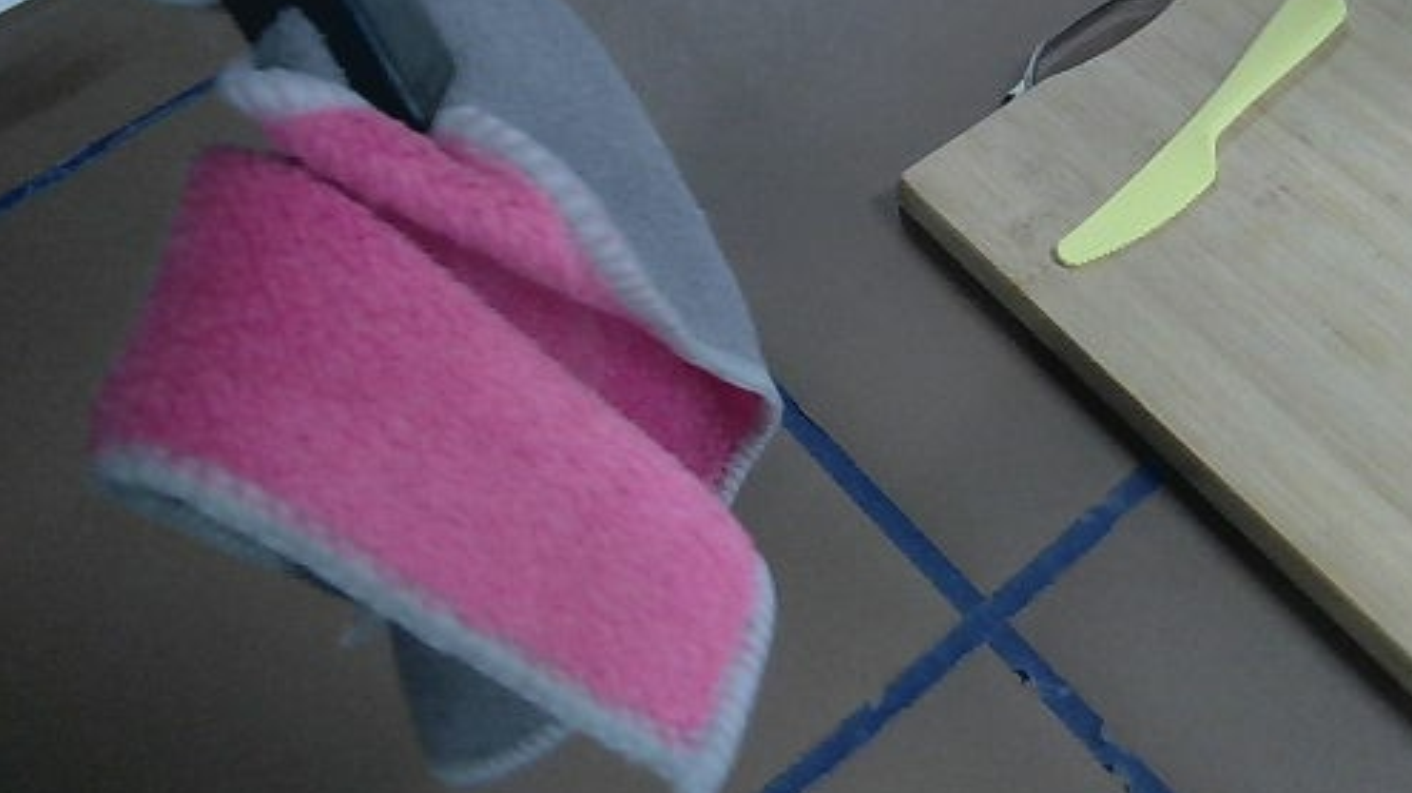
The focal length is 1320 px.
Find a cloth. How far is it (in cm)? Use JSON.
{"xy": [443, 372], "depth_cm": 19.1}
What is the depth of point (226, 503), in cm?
17.6
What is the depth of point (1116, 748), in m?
0.405
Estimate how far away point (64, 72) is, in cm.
61.1
